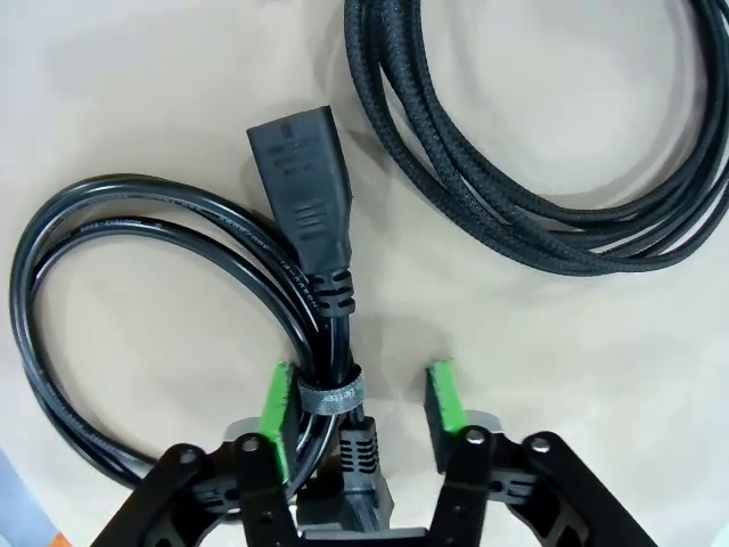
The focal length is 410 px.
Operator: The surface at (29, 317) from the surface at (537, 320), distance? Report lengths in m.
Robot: About 0.206 m
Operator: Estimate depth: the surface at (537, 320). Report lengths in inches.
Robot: About 5.7 in
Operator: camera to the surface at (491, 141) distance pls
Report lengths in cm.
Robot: About 12.0 cm
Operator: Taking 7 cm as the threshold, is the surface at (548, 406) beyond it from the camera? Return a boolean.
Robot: True
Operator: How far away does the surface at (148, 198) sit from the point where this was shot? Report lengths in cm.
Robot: About 11.7 cm
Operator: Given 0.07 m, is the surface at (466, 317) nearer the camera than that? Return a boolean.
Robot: False
